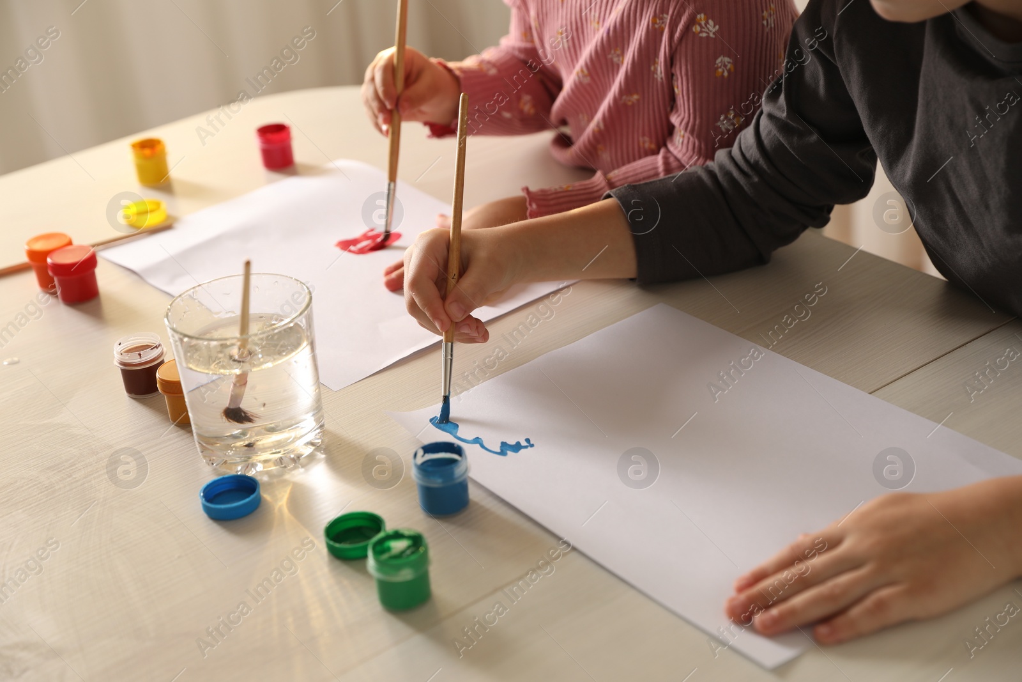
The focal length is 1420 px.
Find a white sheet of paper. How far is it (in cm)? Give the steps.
Position in the image: (311, 259)
Opposite edges: (99, 252), (553, 289)
Apparent size = √((553 − 99)² + (289 − 252)²) = 456 px
Real size ≈ 31.9 cm
Distance from the camera = focal length × real size ÷ apparent size = 1420 × 31.9 ÷ 456 = 99.3 cm
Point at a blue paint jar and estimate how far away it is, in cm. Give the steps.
Position in the image: (442, 477)
Opposite edges: (437, 443), (446, 514)
Apparent size = √((446 − 437)² + (514 − 443)²) = 72 px
Real size ≈ 3.7 cm
Distance from the camera = focal length × real size ÷ apparent size = 1420 × 3.7 ÷ 72 = 73.0 cm
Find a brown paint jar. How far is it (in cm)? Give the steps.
Position in the image: (139, 363)
Opposite edges: (139, 332), (140, 397)
Apparent size = √((140 − 139)² + (397 − 332)²) = 65 px
Real size ≈ 3.8 cm
Distance from the camera = focal length × real size ÷ apparent size = 1420 × 3.8 ÷ 65 = 83.0 cm
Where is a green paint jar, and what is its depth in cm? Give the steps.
Position in the image: (400, 569)
Opposite edges: (395, 528), (405, 610)
Apparent size = √((405 − 395)² + (610 − 528)²) = 83 px
Real size ≈ 3.9 cm
Distance from the camera = focal length × real size ÷ apparent size = 1420 × 3.9 ÷ 83 = 66.7 cm
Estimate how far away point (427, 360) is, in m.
0.863
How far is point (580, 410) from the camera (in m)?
0.803
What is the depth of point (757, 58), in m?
0.995
